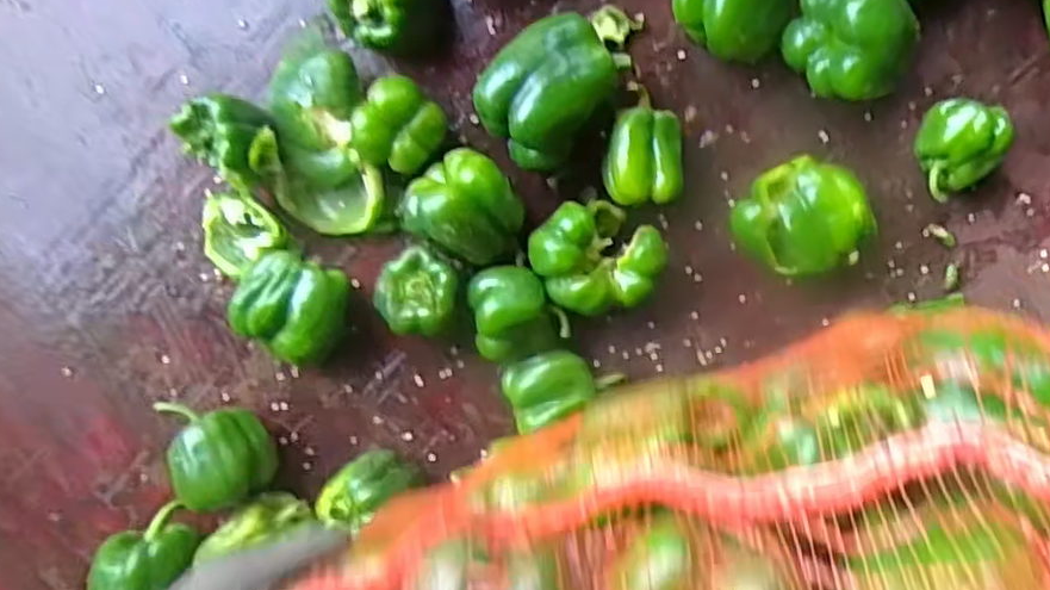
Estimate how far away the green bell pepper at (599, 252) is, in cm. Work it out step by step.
Opposite edges: (527, 258), (668, 258)
True size ~ 10.7 cm
Size in the image = 668 - 527 = 141 px
Focal length ~ 810 px
Distance = focal length * true size / size in the image = 810 * 10.7 / 141 = 61.5 cm
